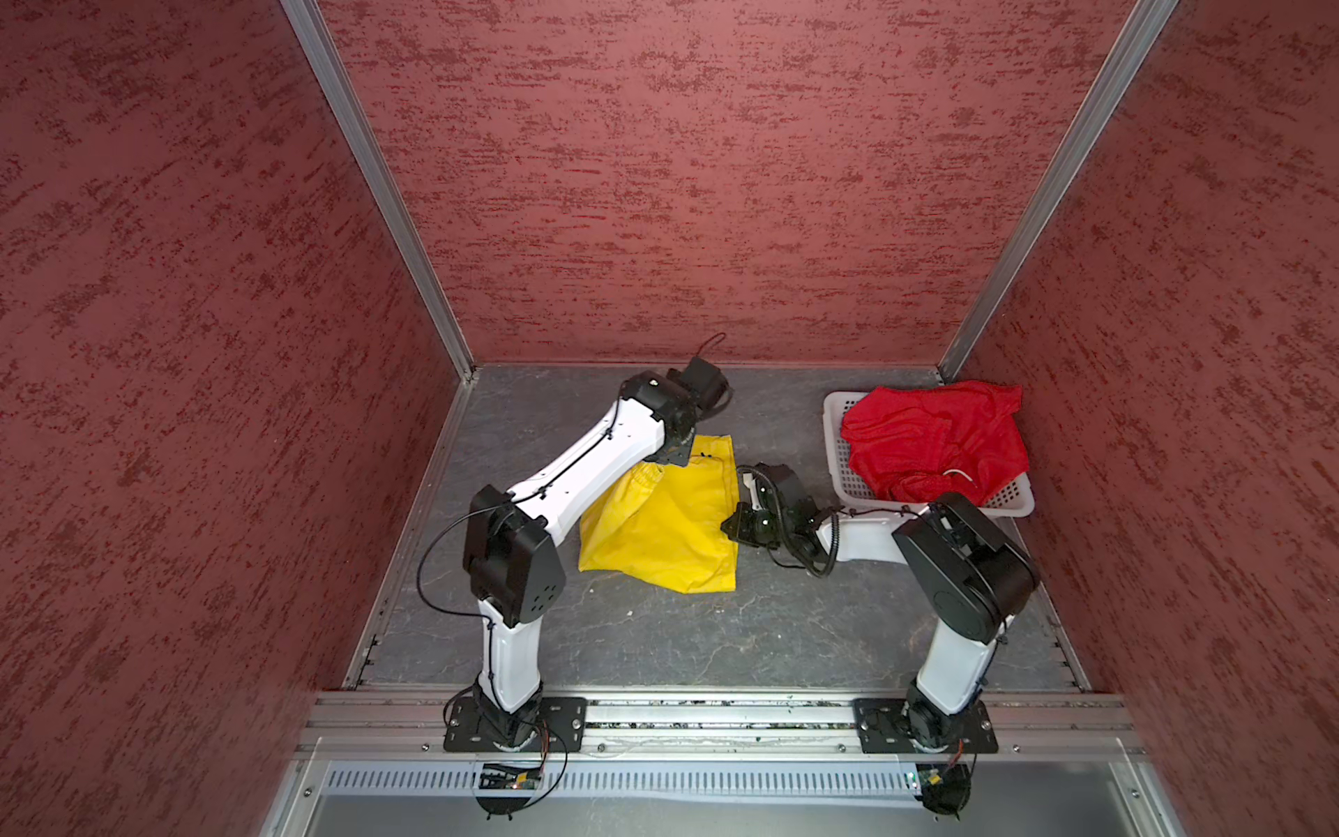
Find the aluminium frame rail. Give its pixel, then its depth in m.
(338, 725), 0.763 m
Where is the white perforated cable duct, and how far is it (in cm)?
(343, 782), 70.9 cm
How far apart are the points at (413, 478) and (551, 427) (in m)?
0.30
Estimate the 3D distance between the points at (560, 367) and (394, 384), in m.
0.37
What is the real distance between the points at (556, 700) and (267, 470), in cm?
52.0
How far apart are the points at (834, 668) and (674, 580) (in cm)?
29.4
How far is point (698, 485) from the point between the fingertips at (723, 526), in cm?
9.6
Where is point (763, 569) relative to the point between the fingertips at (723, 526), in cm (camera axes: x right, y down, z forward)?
6.9, 6.8, -4.7
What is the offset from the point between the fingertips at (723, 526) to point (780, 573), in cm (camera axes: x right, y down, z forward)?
10.0, 7.5, -5.0
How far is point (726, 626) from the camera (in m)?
0.85
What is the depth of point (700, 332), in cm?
119.4
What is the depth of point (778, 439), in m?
1.11
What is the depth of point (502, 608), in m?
0.51
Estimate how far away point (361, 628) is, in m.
0.89
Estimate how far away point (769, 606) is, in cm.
87.5
